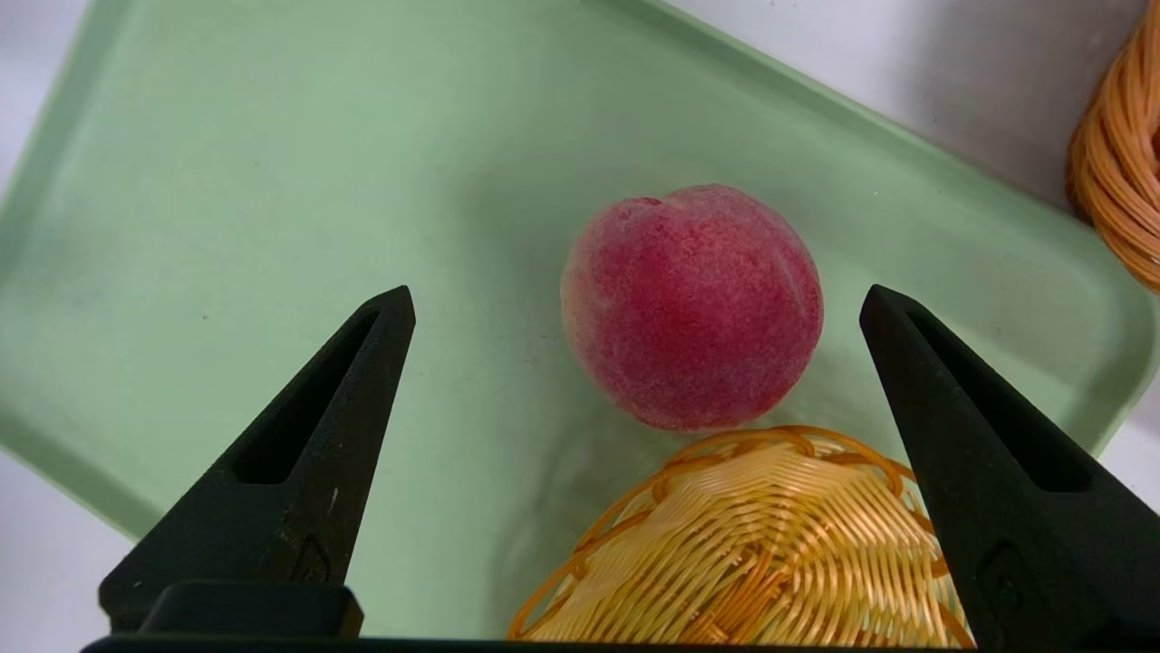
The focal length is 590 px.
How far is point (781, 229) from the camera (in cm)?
14.8
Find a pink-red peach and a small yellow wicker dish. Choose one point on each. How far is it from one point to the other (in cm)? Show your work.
Pink-red peach: at (694, 304), depth ≈ 13.4 cm
Small yellow wicker dish: at (770, 554), depth ≈ 18.8 cm
Offset in the image plane ≈ 8.5 cm
Depth offset = 18.8 − 13.4 = 5.4 cm
Total distance = √(offset in the image plane² + depth offset²) = √(8.5² + 5.4²) = 10.1 cm
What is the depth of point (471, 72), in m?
0.211
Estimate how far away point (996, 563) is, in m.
0.075
